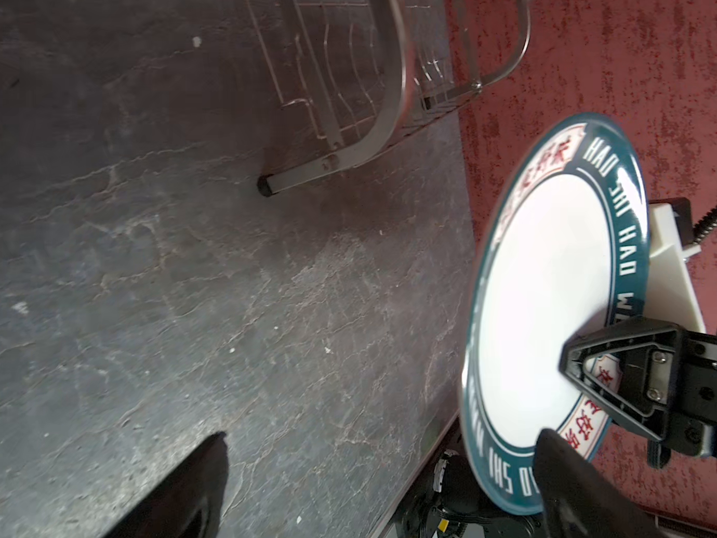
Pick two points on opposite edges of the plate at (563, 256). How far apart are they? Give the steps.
Physical size ≈ 17.1 cm
Opposite edges: (529, 514), (583, 114)
Size in pixels = sqrt((583 - 529)^2 + (514 - 114)^2) = 404 px
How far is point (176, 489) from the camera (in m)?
0.074
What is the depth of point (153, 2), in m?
0.221
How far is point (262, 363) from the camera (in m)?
0.269
